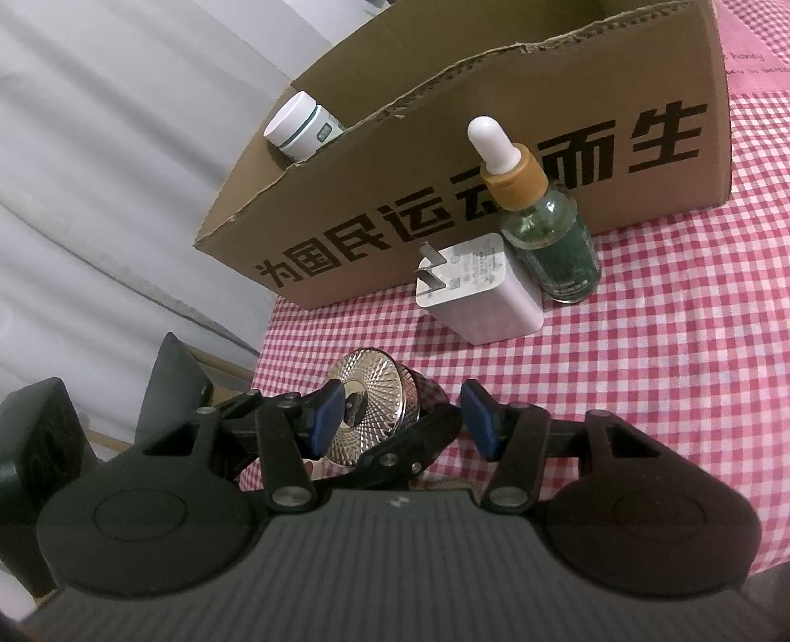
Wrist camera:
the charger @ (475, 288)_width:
5.3 cm
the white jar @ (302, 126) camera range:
26.7 cm
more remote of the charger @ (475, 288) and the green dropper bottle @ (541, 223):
the charger
